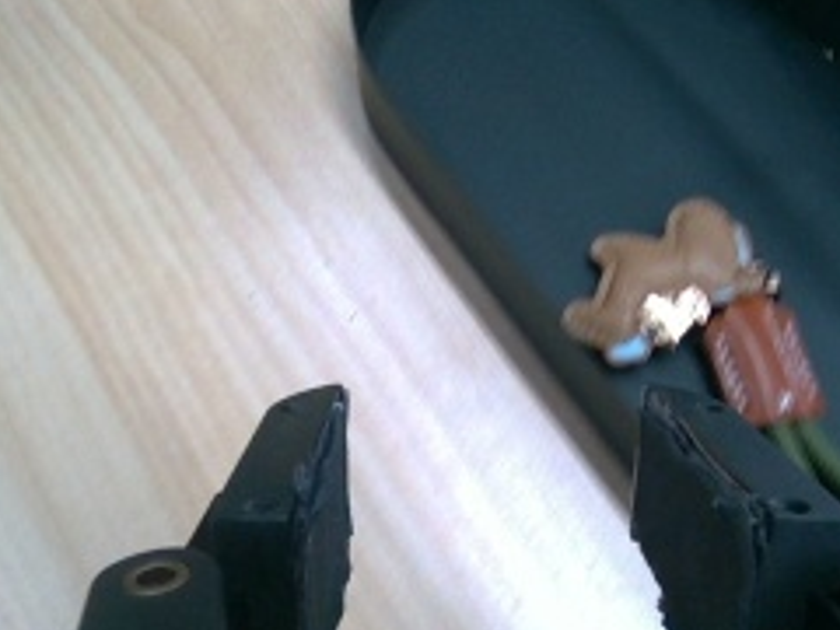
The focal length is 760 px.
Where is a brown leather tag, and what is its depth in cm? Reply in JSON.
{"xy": [754, 337], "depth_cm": 20.8}
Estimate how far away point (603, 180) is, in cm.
24.3
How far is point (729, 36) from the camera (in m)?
0.26
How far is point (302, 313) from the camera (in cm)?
22.5
